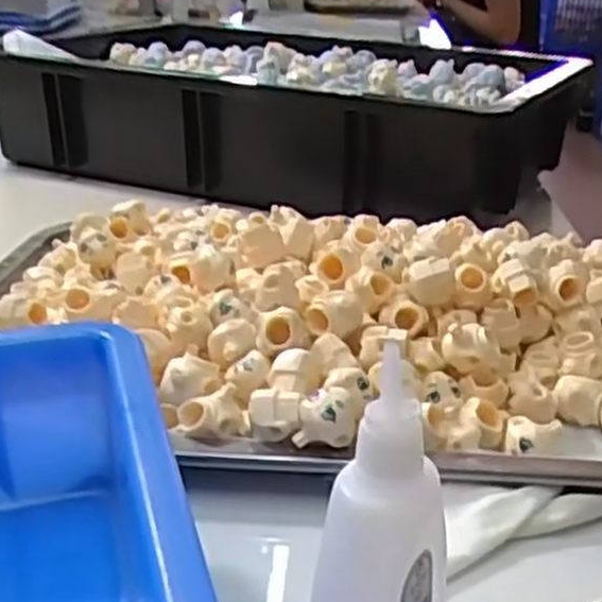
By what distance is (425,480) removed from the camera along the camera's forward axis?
20.3cm

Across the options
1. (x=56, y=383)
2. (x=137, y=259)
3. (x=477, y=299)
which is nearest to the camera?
(x=56, y=383)

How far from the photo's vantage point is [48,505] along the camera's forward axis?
0.29 m

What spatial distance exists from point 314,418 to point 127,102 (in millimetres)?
410

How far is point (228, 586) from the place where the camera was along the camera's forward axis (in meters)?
0.27

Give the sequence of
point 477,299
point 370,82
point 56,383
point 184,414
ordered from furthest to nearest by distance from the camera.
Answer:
point 370,82, point 477,299, point 184,414, point 56,383

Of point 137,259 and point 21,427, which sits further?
point 137,259

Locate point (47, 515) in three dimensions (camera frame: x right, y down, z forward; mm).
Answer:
(-86, 73, 289)

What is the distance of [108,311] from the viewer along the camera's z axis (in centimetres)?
37.2

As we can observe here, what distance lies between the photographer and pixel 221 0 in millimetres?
1614

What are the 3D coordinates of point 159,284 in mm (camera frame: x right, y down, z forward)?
(-66, -8, 406)

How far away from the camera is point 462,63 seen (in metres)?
0.77

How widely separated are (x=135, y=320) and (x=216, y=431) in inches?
3.34

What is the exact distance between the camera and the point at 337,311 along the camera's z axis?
0.35 meters

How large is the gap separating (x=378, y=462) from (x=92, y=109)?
520 millimetres

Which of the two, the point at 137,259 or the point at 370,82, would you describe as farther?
the point at 370,82

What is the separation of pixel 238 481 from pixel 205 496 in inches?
0.50

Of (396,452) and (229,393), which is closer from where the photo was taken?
(396,452)

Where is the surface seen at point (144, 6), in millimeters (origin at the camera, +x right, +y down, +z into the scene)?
(-289, -547, 1630)

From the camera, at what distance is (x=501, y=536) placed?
0.908 feet

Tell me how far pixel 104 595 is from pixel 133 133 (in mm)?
456

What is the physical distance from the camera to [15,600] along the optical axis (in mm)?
253

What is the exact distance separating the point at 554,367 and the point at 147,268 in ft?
0.66
